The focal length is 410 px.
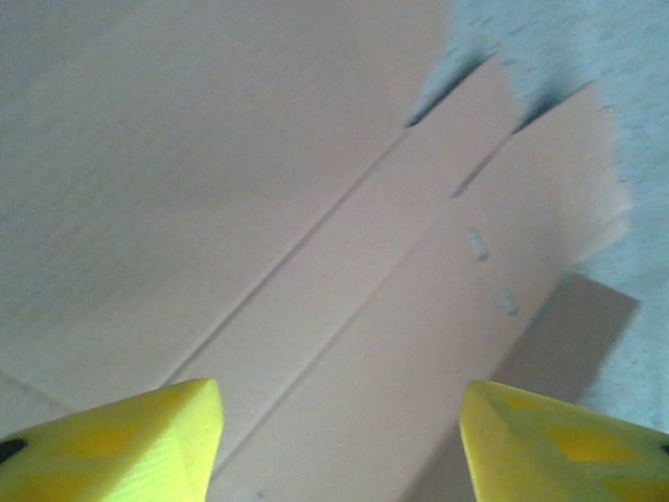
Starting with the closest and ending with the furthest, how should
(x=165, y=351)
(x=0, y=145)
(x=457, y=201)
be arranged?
(x=0, y=145), (x=165, y=351), (x=457, y=201)

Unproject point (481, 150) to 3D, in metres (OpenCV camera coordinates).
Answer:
(0.064, -0.044, 0.176)

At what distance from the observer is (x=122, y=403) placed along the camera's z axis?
0.077m

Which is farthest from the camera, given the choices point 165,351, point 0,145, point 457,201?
point 457,201

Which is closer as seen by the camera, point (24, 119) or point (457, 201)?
point (24, 119)

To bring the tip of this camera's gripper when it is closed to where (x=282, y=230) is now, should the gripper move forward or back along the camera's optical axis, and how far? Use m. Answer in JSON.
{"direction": "forward", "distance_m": 0.044}

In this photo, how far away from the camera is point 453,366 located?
20.0 centimetres

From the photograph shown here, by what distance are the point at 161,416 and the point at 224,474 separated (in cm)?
9.2

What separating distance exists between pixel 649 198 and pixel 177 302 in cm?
29.9

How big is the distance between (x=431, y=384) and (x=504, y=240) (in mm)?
79

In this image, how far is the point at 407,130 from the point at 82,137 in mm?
106

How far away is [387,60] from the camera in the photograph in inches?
5.62

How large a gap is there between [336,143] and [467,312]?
108 mm

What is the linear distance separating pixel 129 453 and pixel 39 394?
0.233ft

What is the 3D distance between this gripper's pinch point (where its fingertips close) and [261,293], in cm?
5.5

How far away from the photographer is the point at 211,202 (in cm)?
12.3

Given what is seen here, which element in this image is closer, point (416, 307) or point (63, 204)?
point (63, 204)

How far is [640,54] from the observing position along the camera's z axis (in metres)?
0.223

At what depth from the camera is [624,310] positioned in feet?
0.699

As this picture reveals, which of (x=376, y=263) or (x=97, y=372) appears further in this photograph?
(x=376, y=263)

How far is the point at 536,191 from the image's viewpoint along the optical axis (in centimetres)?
20.3

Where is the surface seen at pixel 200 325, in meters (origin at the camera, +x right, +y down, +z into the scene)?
(-0.043, 0.024, 0.130)

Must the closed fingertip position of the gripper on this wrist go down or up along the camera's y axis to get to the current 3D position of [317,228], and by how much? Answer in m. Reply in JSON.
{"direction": "up", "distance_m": 0.042}

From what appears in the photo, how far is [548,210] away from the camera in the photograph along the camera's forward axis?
0.212 meters

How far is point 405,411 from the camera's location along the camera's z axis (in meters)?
0.189

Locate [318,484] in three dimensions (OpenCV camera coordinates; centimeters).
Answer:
(-0.7, 10.0, 17.2)

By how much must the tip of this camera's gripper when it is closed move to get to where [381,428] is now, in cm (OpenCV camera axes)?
(2.0, 4.6, 9.1)
